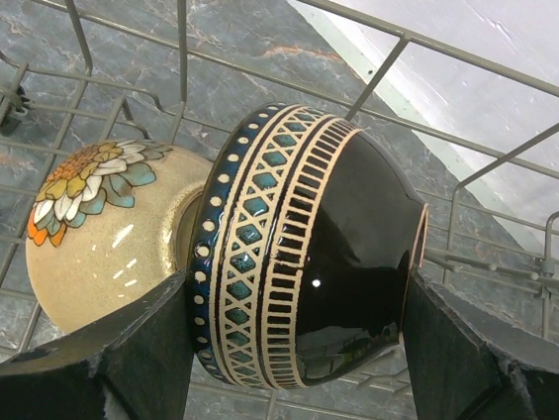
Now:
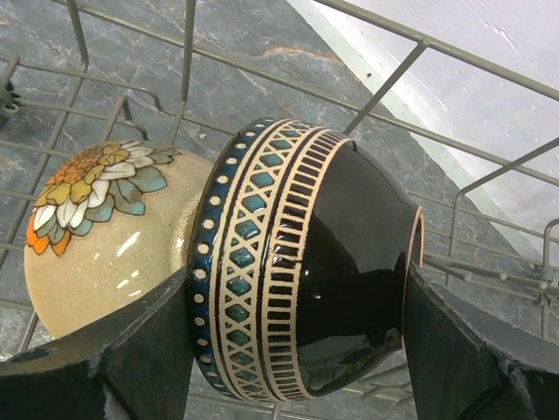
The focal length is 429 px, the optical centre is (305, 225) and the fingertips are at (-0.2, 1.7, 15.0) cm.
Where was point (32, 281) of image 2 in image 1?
[33, 271]
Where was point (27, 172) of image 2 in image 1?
[37, 172]
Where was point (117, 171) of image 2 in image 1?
[109, 167]
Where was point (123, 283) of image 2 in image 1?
[118, 274]
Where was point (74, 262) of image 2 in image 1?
[70, 253]
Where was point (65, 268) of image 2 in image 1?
[62, 258]
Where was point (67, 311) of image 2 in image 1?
[65, 299]
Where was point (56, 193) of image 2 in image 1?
[55, 189]
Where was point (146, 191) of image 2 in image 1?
[136, 185]
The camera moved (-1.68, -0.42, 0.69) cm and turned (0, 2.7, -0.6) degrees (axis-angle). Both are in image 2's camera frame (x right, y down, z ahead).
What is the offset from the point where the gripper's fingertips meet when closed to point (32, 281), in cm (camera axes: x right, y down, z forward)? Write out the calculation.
Same point in image 1: (33, 271)
Lens distortion: small
With the camera's turn undone = (33, 271) rotated by (0, -2.7, 0.6) degrees = (3, 269)
Shift in x = 3 - 32 = -29 px
Pixels from centre = 3 - 305 = -302 px
Depth = (focal length * move right - pixels from centre * move ahead) / shift = (429 * (-1.68) - (-302) * 0.69) / (-29) = (-720.72 - (-208.38)) / (-29) = -512.34 / (-29) = 17.7 cm
Right of the camera ≈ -11.4 cm
Down from the camera ≈ 2.4 cm
Offset = (right, down, depth) - fingertips = (-11.4, 2.4, 17.7) - (-0.2, 1.7, 15.0) = (-11.2, 0.7, 2.7) cm
Would closing now pinch that exact spot? no
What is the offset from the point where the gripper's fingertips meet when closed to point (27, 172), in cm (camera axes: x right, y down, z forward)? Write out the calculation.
Same point in image 1: (37, 172)
Lens distortion: small
With the camera's turn undone = (37, 172) rotated by (0, -2.7, 0.6) degrees = (9, 167)
Shift in x = 9 - 27 = -18 px
Pixels from centre = 9 - 305 = -296 px
Depth = (focal length * move right - pixels from centre * move ahead) / shift = (429 * (-1.68) - (-296) * 0.69) / (-18) = (-720.72 - (-204.24)) / (-18) = -516.48 / (-18) = 28.7 cm
Right of the camera ≈ -18.8 cm
Down from the camera ≈ -3.5 cm
Offset = (right, down, depth) - fingertips = (-18.8, -3.5, 28.7) - (-0.2, 1.7, 15.0) = (-18.6, -5.2, 13.7) cm
Would closing now pinch that exact spot? no
